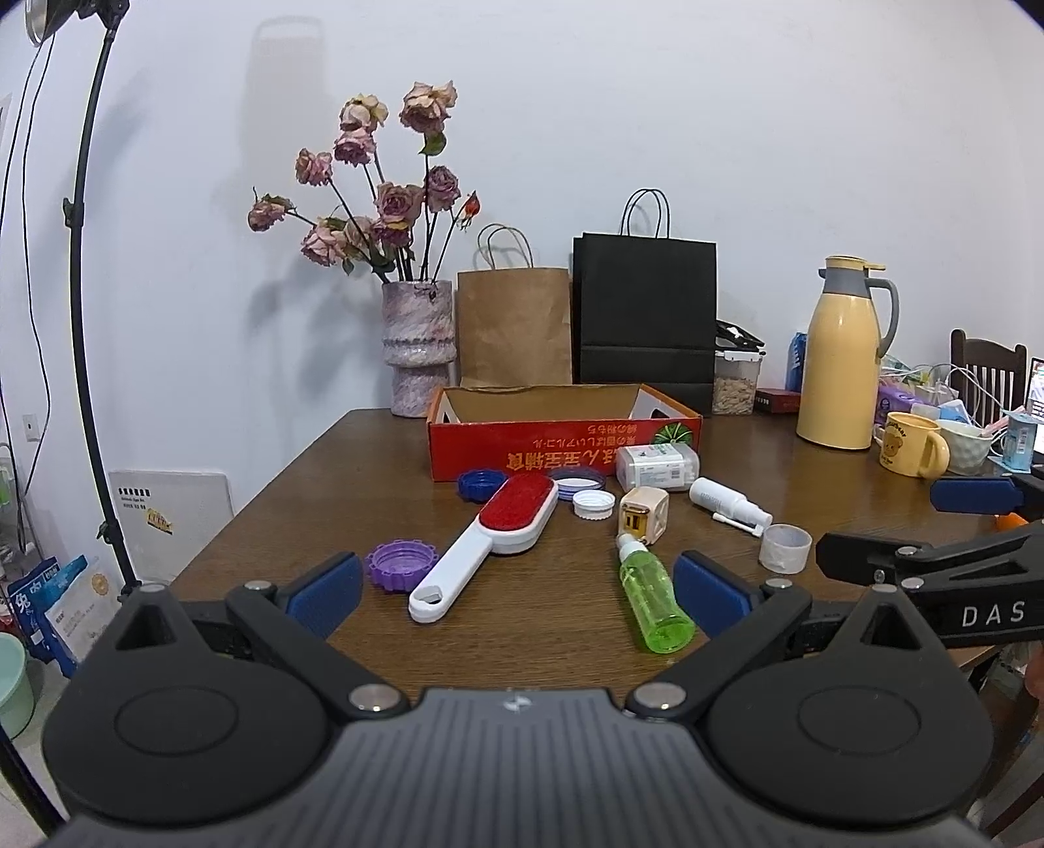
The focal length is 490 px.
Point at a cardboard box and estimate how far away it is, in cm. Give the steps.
Pixel: (538, 428)
Edge pixels: (429, 435), (700, 428)
Size in pixels = sqrt((700 - 429)**2 + (435 - 428)**2) = 271 px
Physical size ~ 32.5 cm
Distance from the camera = focal length * physical size / size in pixels = 490 * 32.5 / 271 = 58.8 cm
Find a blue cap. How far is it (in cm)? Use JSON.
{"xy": [473, 481], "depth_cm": 52.4}
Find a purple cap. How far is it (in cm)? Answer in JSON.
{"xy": [397, 566], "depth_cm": 34.9}
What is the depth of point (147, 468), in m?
0.967
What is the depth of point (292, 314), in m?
0.896
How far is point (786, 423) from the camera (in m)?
0.820
